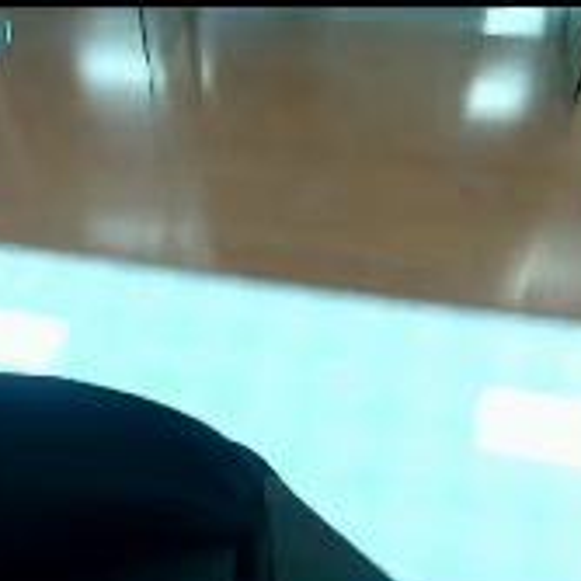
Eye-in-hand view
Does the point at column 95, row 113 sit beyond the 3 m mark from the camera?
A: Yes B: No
B: No
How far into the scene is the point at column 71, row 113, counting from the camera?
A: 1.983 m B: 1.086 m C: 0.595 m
B: 1.086 m
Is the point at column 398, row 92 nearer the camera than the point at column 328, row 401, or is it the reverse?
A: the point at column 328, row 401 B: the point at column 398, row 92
A: the point at column 328, row 401
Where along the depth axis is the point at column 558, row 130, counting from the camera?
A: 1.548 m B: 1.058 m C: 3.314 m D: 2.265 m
B: 1.058 m
